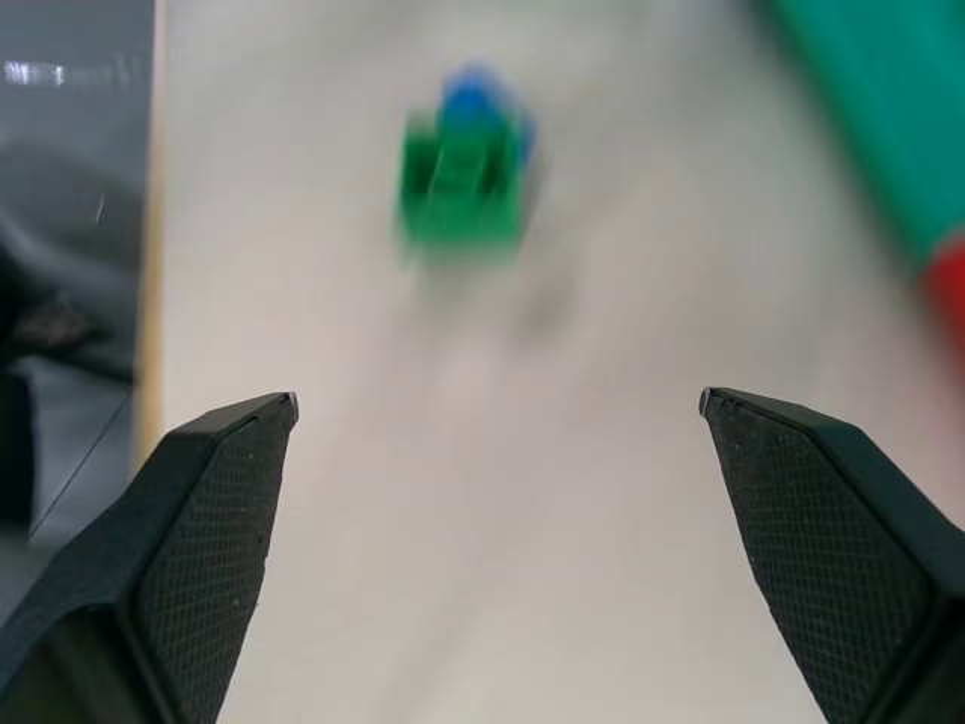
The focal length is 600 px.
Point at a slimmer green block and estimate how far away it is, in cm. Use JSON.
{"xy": [460, 195], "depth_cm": 16.4}
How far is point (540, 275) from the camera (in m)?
0.18
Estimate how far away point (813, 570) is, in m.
0.07
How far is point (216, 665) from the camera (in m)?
0.07
